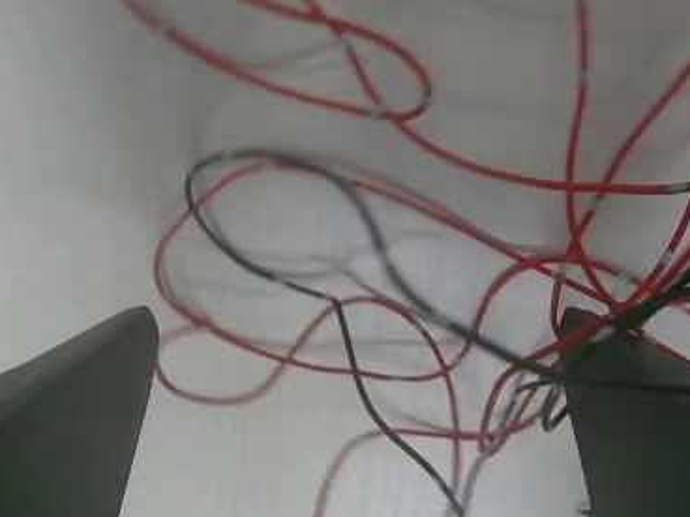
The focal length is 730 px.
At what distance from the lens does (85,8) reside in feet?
0.46

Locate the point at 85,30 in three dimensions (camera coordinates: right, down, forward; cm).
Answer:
(-5.0, -4.4, 14.2)

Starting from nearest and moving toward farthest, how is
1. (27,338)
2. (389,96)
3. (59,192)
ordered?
(389,96) → (59,192) → (27,338)

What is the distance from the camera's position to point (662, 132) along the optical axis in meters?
0.14

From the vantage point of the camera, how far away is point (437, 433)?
194mm

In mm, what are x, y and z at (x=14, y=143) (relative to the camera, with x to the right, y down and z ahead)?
(-72, -25, 159)

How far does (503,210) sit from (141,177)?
0.08 m

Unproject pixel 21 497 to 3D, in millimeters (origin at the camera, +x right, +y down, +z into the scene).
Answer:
(-42, 31, 95)

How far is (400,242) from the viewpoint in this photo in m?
0.16

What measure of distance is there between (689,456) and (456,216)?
7.3 cm

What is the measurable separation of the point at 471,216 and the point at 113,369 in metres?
0.08

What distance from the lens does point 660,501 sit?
0.10 meters

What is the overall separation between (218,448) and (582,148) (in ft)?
0.43

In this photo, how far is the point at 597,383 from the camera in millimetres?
127

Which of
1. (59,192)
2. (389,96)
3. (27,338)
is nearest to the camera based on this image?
(389,96)

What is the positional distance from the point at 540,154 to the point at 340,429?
0.10 metres

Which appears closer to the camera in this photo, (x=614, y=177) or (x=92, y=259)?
(x=614, y=177)

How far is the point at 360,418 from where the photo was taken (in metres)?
0.20

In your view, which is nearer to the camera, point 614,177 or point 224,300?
point 614,177

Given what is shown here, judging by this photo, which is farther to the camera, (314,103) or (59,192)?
(59,192)

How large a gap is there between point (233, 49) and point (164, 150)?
0.03 meters

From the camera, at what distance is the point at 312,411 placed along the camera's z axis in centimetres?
19.6

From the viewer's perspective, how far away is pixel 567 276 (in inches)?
6.23
